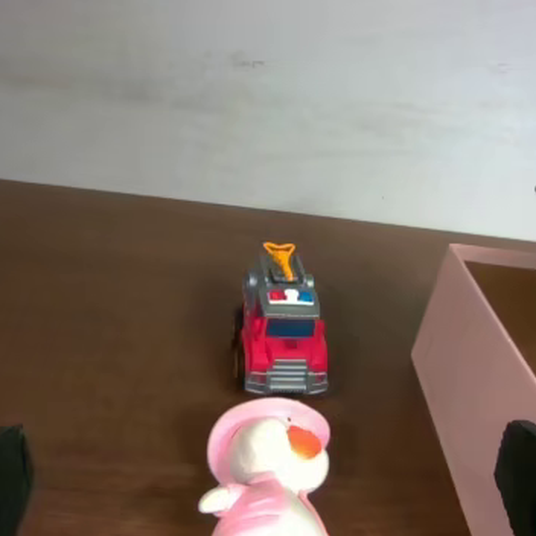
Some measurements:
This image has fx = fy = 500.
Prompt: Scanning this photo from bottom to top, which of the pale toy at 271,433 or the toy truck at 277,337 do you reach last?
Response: the toy truck

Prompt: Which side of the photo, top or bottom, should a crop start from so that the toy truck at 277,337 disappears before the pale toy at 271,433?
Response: top

